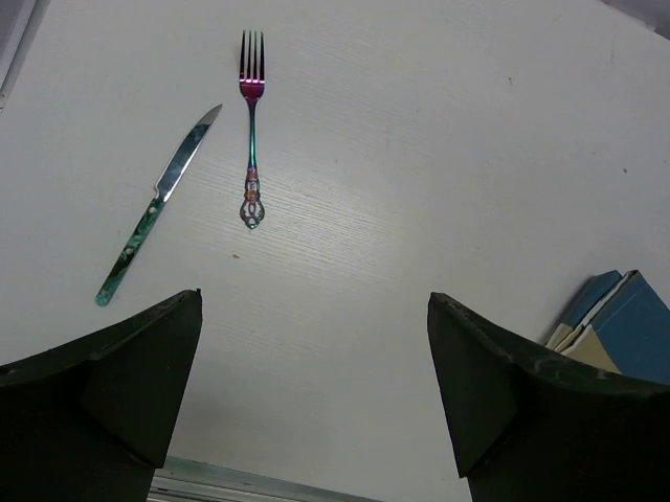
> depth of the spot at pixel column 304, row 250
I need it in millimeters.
It's about 446 millimetres away.
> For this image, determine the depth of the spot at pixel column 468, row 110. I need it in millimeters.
It's 502 millimetres away.
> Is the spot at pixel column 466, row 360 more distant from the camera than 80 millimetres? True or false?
True.
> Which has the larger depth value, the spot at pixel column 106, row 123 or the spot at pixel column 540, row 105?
The farther one is the spot at pixel column 540, row 105.
